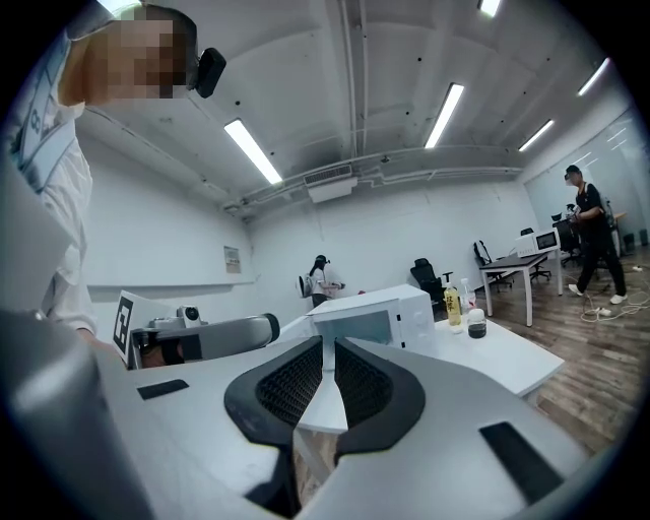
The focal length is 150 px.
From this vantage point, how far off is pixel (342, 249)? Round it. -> 10 feet
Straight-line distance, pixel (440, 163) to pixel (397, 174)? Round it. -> 5 feet
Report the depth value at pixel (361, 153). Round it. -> 9 feet
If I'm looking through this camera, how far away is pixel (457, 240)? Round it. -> 9 feet
